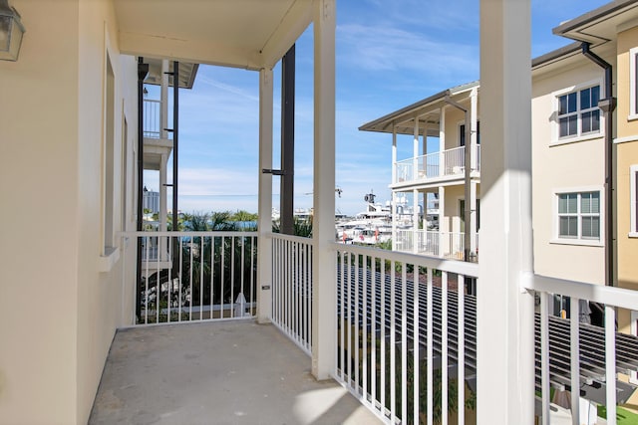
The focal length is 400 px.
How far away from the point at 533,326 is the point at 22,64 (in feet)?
6.86

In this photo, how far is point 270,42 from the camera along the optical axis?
12.2 feet

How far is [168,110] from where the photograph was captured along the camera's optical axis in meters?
9.19

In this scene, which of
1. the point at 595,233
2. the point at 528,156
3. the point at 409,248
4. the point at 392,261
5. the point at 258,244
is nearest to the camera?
the point at 528,156

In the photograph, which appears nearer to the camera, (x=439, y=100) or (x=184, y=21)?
(x=184, y=21)

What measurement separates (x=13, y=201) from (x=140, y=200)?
17.4ft

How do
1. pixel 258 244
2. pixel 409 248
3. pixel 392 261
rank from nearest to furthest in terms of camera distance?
pixel 392 261, pixel 258 244, pixel 409 248

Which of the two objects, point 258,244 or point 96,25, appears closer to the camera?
point 96,25

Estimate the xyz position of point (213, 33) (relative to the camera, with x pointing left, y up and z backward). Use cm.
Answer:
(95, 162, -362)

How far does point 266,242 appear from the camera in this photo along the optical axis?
4.10 metres

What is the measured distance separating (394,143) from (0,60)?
36.1 ft

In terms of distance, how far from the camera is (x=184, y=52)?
149 inches

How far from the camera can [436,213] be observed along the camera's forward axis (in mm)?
12812

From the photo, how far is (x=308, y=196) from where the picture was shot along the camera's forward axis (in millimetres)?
3758

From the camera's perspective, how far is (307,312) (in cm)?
318

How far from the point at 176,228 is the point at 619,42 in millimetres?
7959

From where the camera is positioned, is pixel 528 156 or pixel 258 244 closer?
pixel 528 156

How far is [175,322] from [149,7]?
112 inches

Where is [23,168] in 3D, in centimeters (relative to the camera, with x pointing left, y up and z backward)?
(117, 17, -160)

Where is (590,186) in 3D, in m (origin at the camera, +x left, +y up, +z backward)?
(-5.19, 0.50, -7.69)

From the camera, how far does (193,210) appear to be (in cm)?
874

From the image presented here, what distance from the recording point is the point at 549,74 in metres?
8.04

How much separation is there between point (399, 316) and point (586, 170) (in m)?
6.01
